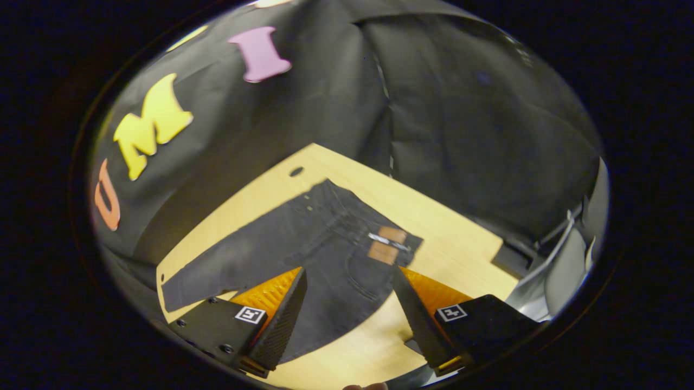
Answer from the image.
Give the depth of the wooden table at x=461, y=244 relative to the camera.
0.205m.
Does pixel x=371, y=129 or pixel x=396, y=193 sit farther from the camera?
Pixel x=371, y=129.
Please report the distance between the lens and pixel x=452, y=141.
0.642m.
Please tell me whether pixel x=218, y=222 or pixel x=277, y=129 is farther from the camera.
Pixel x=277, y=129.
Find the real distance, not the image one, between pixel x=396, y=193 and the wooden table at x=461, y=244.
0.159m.
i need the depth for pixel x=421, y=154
0.793m.
